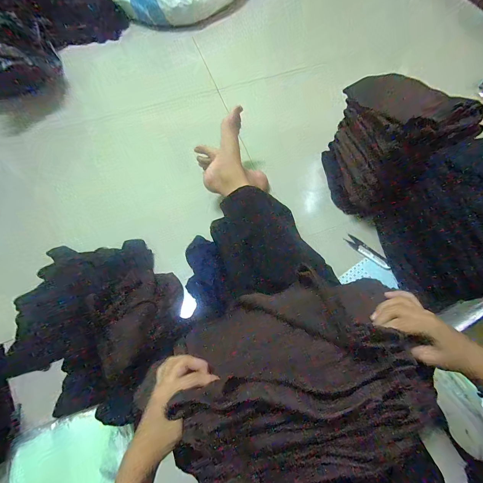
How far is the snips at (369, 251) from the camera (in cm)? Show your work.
Opposite edges: (346, 238), (391, 270)
Real size: about 13.0 cm
Apparent size = sqrt((391 - 346)^2 + (270 - 238)^2) = 55 px
Focal length: about 270 px
Distance from the camera = focal length * real size / apparent size = 270 * 13.0 / 55 = 63.8 cm
